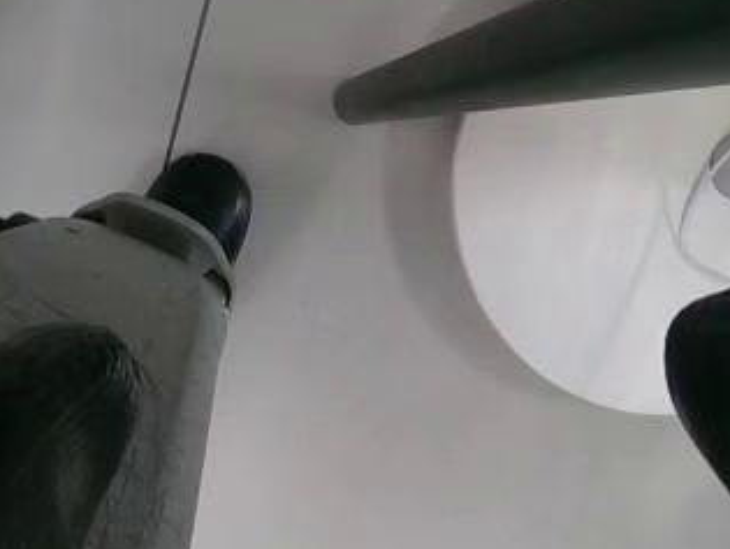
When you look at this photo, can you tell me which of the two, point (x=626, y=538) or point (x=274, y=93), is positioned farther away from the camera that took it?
point (x=626, y=538)

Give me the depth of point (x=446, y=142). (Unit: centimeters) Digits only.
62.2

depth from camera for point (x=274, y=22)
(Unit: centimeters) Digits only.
59.3

